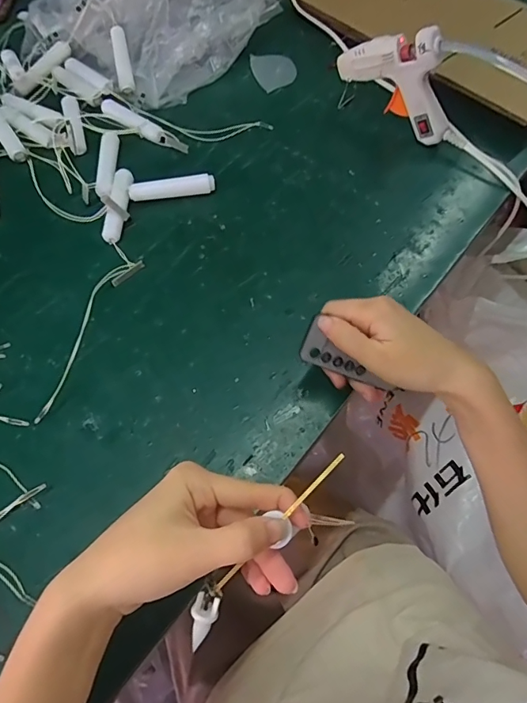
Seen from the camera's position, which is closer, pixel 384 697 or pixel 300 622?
pixel 384 697

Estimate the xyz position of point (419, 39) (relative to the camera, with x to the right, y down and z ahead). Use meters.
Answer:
(0.156, -0.311, 0.450)

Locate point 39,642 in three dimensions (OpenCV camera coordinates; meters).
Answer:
(-0.112, 0.146, 0.226)

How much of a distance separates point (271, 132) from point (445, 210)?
0.730 ft

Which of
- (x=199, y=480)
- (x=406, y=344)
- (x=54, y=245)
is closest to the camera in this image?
(x=199, y=480)

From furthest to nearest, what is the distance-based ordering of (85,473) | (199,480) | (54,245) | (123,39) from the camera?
(123,39)
(54,245)
(85,473)
(199,480)

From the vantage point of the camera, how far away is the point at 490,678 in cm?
28.7

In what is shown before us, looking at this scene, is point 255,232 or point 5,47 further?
point 5,47

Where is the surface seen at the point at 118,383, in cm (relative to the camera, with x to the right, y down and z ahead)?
(-12.6, 2.8, 39.2)

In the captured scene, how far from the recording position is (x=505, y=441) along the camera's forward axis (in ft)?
1.045

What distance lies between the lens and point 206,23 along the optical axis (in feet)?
1.883

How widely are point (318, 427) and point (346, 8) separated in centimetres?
67.4

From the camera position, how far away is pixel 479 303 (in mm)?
607

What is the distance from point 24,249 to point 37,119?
0.609 ft

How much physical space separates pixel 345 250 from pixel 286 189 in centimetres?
10.4

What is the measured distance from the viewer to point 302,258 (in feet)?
1.486

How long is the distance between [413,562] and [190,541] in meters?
0.385

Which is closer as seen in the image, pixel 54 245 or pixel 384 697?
pixel 384 697

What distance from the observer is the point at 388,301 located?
32.6 centimetres

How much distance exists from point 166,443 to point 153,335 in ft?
0.342

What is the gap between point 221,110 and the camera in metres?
0.562

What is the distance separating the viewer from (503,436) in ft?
1.043

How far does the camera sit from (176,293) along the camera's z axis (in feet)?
1.423
